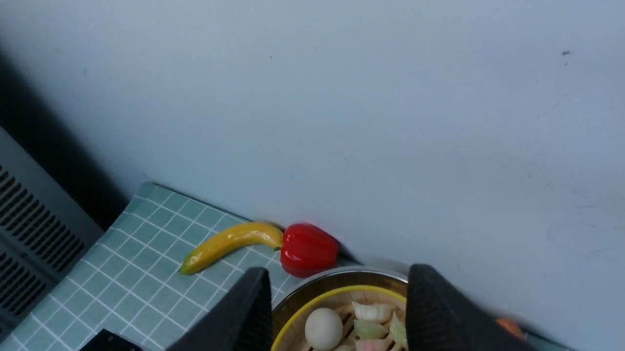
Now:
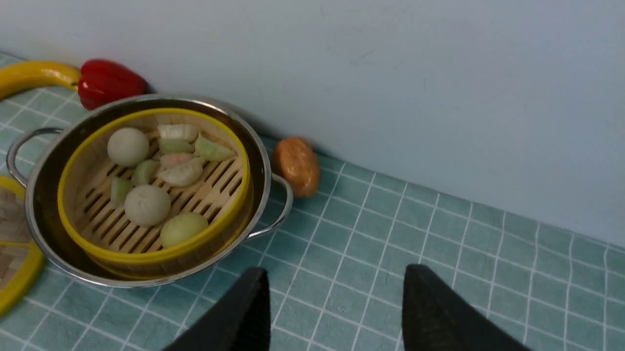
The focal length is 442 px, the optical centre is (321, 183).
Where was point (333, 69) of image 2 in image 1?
[557, 259]
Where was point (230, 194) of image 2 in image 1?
out of view
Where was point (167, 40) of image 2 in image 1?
[361, 216]
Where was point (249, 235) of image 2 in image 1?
out of view
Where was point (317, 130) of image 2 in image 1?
[533, 308]
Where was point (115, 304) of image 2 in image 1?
out of view
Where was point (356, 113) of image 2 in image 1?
[590, 302]
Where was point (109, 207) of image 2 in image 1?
out of view
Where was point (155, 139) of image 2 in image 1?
[350, 317]
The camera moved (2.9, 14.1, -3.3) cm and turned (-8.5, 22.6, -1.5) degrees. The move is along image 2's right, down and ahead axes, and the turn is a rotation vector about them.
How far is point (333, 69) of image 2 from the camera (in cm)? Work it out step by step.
Same point in image 1: (557, 259)
Lens distortion: small
Without the rotation = (557, 259) rotated by (8.5, -22.6, 1.5) degrees = (361, 190)
Parallax in y = 190 − 69 = 121 px
Pixels from centre = 190 − 183 = 7 px
Depth = (focal length × move down − pixels from centre × move ahead) / parallax = (442 × 14.1 − 7 × (-3.3)) / 121 = (6232.2 − (-23.1)) / 121 = 6255.3 / 121 = 51.7 cm
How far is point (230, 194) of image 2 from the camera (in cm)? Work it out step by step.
Same point in image 1: out of view, so can't triangulate
Depth ≈ 54.7 cm
